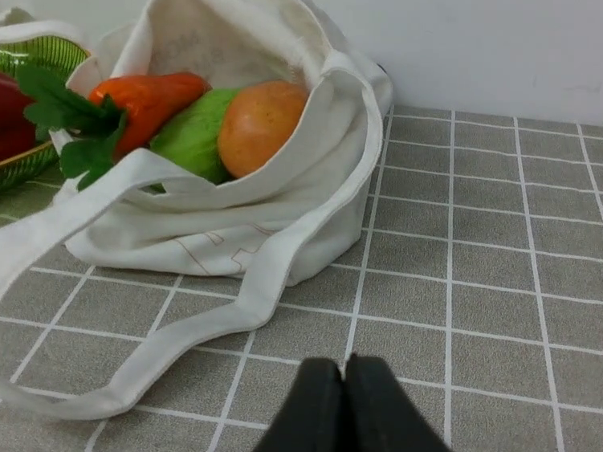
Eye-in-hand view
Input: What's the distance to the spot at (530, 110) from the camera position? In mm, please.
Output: 573 mm
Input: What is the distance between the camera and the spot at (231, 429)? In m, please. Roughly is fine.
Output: 0.30 m
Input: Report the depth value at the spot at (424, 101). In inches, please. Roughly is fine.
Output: 23 in
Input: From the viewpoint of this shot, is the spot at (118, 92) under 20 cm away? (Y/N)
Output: N
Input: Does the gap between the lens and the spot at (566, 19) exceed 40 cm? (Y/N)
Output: Y
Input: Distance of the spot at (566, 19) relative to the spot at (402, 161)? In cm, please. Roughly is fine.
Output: 16 cm
